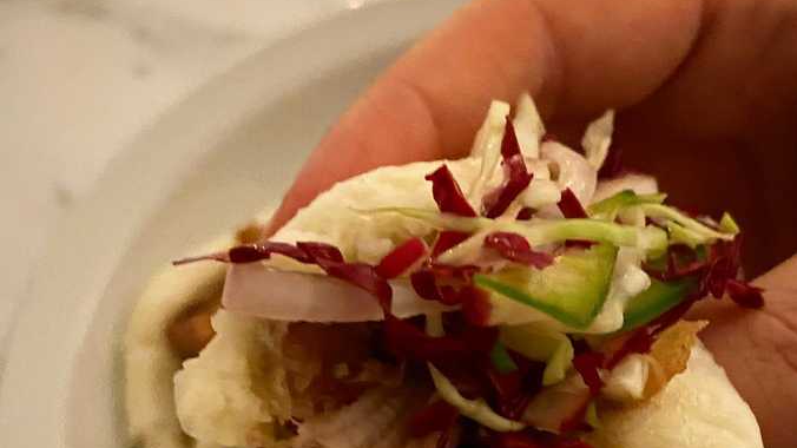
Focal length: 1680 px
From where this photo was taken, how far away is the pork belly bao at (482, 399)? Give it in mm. 210
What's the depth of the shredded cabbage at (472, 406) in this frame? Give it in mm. 207
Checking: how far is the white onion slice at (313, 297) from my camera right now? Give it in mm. 206
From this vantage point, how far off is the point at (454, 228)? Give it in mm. 207
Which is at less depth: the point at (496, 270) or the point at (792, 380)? point at (496, 270)
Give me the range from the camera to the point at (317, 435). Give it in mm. 212
